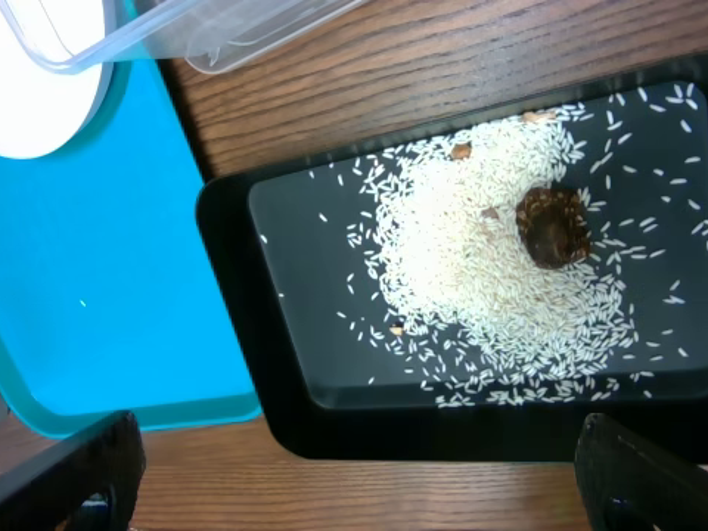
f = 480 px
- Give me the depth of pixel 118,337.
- ~388 mm
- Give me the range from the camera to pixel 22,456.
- ~498 mm
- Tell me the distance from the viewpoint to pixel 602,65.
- ~222 mm
